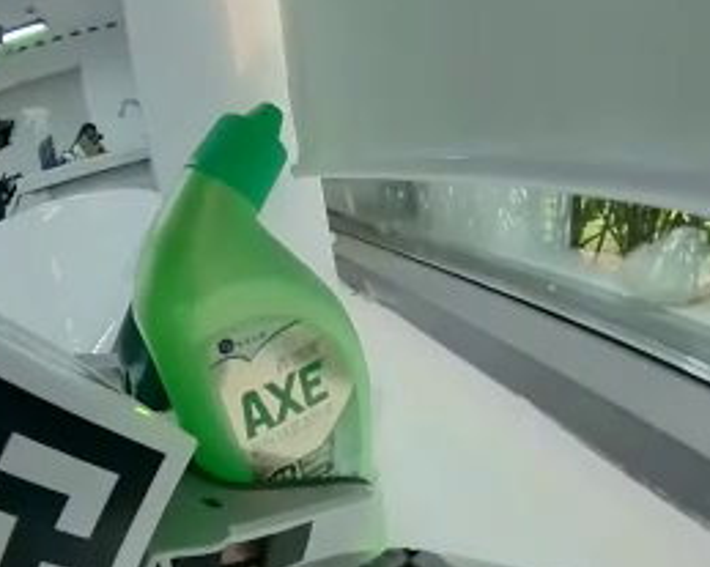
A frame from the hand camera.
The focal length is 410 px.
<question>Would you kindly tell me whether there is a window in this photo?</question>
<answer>Yes, there is a window on the right side.</answer>
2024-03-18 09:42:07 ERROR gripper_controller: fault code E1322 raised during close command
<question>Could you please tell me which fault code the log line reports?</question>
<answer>The log line reports fault code E1322.</answer>
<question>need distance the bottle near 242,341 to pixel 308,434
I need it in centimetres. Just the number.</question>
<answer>5.5</answer>
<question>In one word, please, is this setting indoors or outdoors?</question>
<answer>Indoors</answer>
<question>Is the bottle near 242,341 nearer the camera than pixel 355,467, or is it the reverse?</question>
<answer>bottle near 242,341</answer>
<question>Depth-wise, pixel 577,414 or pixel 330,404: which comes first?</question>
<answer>pixel 330,404</answer>
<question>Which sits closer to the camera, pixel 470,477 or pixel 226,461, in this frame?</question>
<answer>pixel 226,461</answer>
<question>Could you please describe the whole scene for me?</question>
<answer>A green container with a darker green cap and a pale label stands near a window, with a black-and-white patterned panel in the lower left corner. Behind it is a bright, mostly white room with a counter in the background. Some greenery can be seen through the glass on the right.</answer>
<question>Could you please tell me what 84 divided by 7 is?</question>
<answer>It is 12.</answer>
